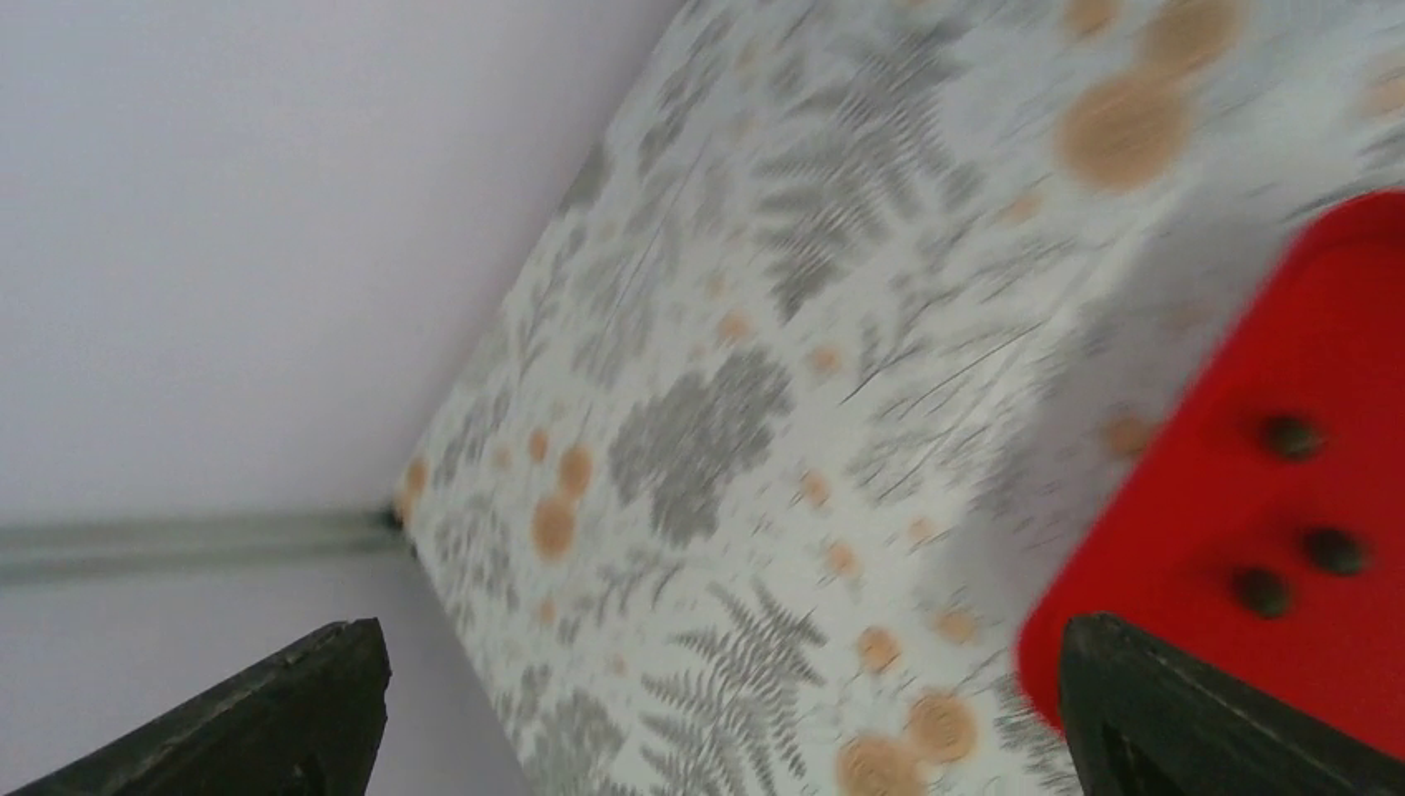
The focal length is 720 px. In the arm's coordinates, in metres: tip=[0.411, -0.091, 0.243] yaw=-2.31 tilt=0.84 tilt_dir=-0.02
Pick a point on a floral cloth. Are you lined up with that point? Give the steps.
Floral cloth: at (928, 216)
Where the gripper would land if it went straight down: (1069, 557)
Error right in the picture ≈ -0.046 m
Error up in the picture ≈ 0.150 m
Picture right, in the arm's axes = (cos(yaw), sin(yaw)) = (cos(-2.31), sin(-2.31)) = (-0.674, -0.739)
Picture up, in the arm's axes = (-sin(yaw), cos(yaw)) = (0.739, -0.674)
Move = error right · picture right + error up · picture up = -0.046 · (-0.674, -0.739) + 0.150 · (0.739, -0.674) = (0.142, -0.067) m
Target = tip + move = (0.411, -0.091) + (0.142, -0.067) = (0.553, -0.158) m
Length of the move = √(0.142² + (-0.067)²) = 0.157 m
Lined up (within 0.02 m)? 0.157 ≥ 0.02, so no
